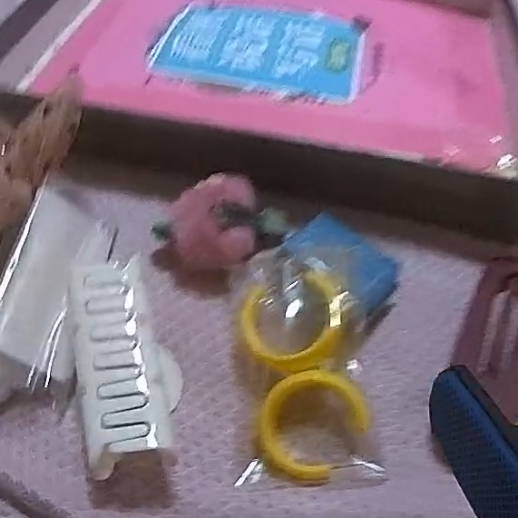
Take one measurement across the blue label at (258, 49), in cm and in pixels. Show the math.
Physical span ≈ 12.7 cm
Opposite edges: (159, 38), (360, 62)
Span in pixels = √((360 − 159)² + (62 − 38)²) = 202 px
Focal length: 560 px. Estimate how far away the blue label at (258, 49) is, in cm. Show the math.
Distance from the camera = focal length × physical span ÷ span in pixels = 560 × 12.7 ÷ 202 = 35.2 cm
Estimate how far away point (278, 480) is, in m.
0.172
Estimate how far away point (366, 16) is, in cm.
36.0
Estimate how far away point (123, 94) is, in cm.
31.0
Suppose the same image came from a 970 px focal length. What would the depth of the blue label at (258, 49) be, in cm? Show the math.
Distance from the camera = focal length × physical span ÷ span in pixels = 970 × 12.7 ÷ 202 = 61.0 cm
